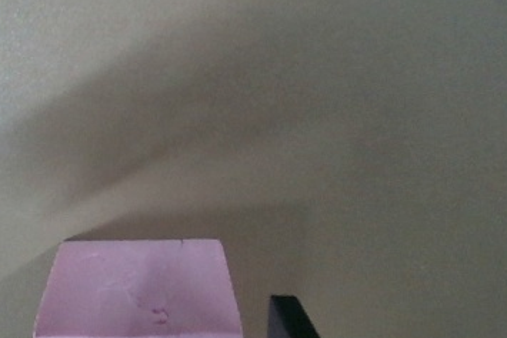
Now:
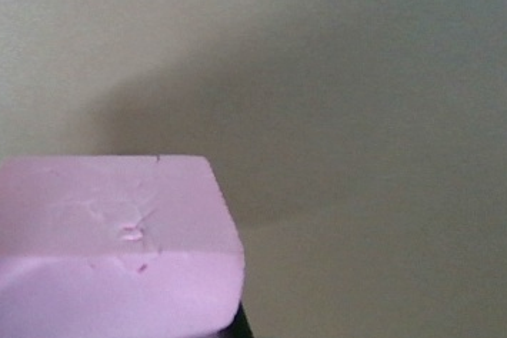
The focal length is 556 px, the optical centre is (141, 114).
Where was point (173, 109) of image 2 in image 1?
[362, 126]
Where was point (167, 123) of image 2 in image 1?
[355, 141]
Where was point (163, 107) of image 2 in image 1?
[352, 125]
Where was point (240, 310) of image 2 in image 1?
on the gripper
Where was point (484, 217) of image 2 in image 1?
out of view
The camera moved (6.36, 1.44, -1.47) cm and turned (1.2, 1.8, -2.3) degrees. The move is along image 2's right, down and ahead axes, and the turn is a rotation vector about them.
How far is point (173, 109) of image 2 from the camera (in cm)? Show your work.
Same point in image 1: (362, 126)
Lens distortion: small
With the camera's turn undone = (362, 126) rotated by (-1.2, -1.8, 2.3) degrees = (341, 146)
Shift in x = 341 - 173 = 168 px
Pixels from centre = 341 - 141 = 200 px
Depth = (focal length * move right - pixels from centre * move ahead) / shift = (556 * 6.36 - 200 * (-1.47)) / 168 = (3536.16 - (-294)) / 168 = 3830.16 / 168 = 22.8 cm
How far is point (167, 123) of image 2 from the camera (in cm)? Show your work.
Same point in image 1: (355, 141)
Lens distortion: small
With the camera's turn undone = (355, 141) rotated by (-1.2, -1.8, 2.3) degrees = (334, 160)
Shift in x = 334 - 167 = 167 px
Pixels from centre = 334 - 141 = 193 px
Depth = (focal length * move right - pixels from centre * move ahead) / shift = (556 * 6.36 - 193 * (-1.47)) / 167 = (3536.16 - (-283.71)) / 167 = 3819.87 / 167 = 22.9 cm
